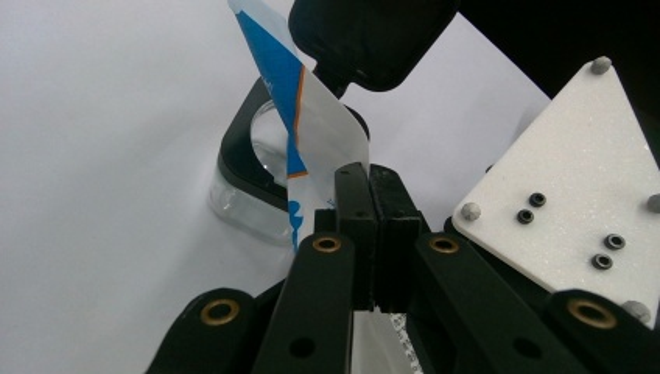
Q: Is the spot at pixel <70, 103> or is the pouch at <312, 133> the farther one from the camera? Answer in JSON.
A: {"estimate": "spot at pixel <70, 103>"}
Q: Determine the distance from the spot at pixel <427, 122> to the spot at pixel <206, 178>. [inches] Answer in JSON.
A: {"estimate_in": 8.9}
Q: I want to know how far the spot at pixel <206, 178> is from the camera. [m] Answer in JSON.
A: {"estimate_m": 0.238}
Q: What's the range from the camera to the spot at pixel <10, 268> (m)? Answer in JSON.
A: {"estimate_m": 0.179}
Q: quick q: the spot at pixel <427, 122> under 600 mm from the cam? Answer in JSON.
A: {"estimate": true}
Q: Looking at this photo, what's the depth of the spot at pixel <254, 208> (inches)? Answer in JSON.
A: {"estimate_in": 9.3}
